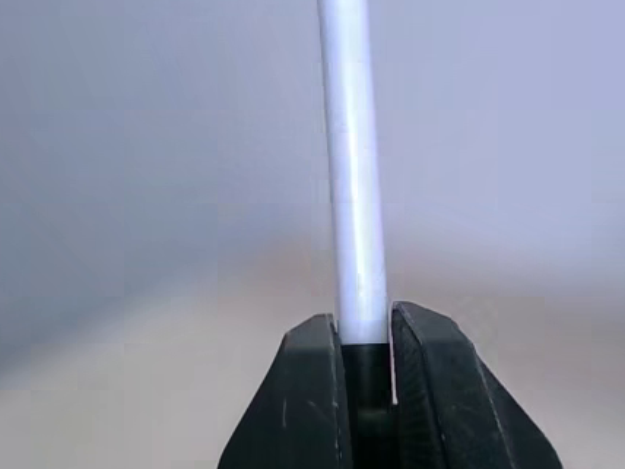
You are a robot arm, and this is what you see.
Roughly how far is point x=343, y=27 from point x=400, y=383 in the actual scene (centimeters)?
6.3 centimeters

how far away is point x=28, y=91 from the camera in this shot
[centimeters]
83.0 centimeters

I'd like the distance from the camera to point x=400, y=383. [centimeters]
8.0 centimeters

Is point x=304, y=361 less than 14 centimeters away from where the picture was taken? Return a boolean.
true

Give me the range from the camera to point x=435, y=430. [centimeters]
6.3 centimeters

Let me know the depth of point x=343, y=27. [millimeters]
104 millimeters

